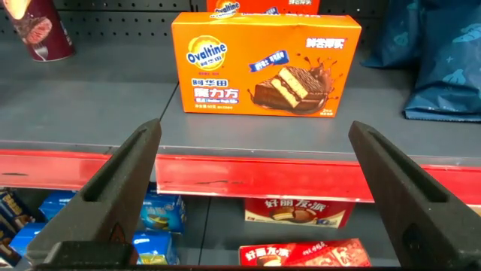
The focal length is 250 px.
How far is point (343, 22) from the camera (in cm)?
27.8
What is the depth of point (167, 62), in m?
0.465
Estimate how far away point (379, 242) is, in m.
0.655
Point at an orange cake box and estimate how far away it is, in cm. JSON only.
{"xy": [264, 64], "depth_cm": 29.7}
